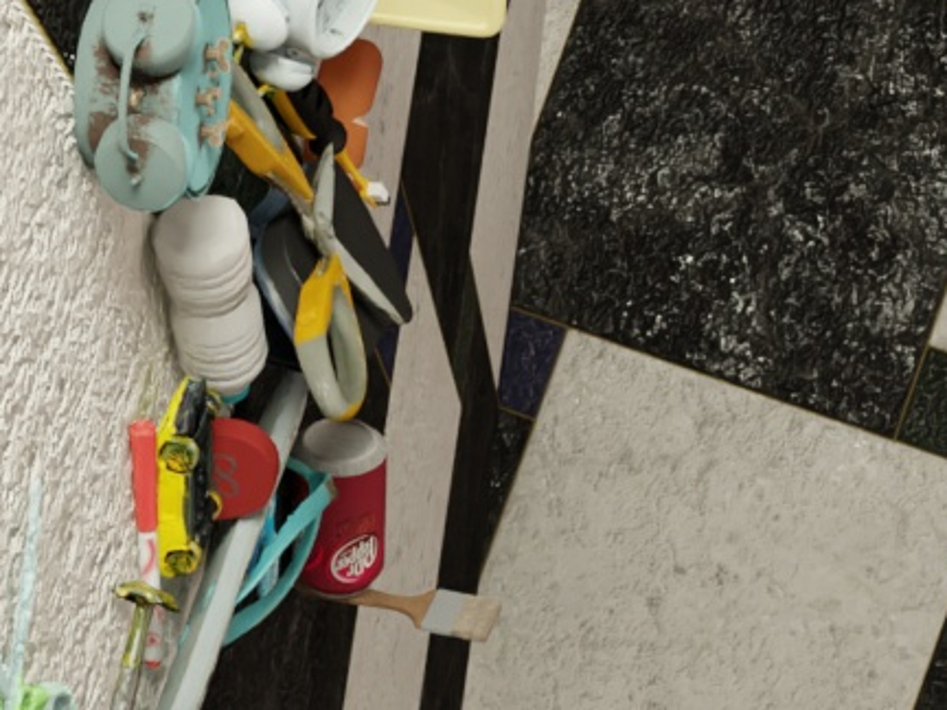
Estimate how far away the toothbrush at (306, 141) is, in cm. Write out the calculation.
Edge pixels: (254, 91), (389, 203)
Physical size across the line of sight ≈ 10.2 cm
Apparent size = √((389 − 254)² + (203 − 91)²) = 175 px
Focal length ≈ 2010 px
Depth = focal length × physical size ÷ apparent size = 2010 × 10.2 ÷ 175 = 117.2 cm
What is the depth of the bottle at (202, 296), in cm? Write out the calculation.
Edge pixels: (193, 197), (228, 399)
Physical size across the line of sight ≈ 9.7 cm
Apparent size = √((228 − 193)² + (399 − 197)²) = 205 px
Depth = focal length × physical size ÷ apparent size = 2010 × 9.7 ÷ 205 = 95.1 cm
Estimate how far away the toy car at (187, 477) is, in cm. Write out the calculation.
Edge pixels: (185, 378), (183, 577)
Physical size across the line of sight ≈ 9.5 cm
Apparent size = √((185 − 183)² + (577 − 378)²) = 199 px
Depth = focal length × physical size ÷ apparent size = 2010 × 9.5 ÷ 199 = 96.0 cm
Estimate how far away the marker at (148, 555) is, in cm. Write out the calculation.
Edge pixels: (142, 418), (149, 665)
Physical size across the line of sight ≈ 11.7 cm
Apparent size = √((149 − 142)² + (665 − 418)²) = 247 px
Depth = focal length × physical size ÷ apparent size = 2010 × 11.7 ÷ 247 = 95.2 cm
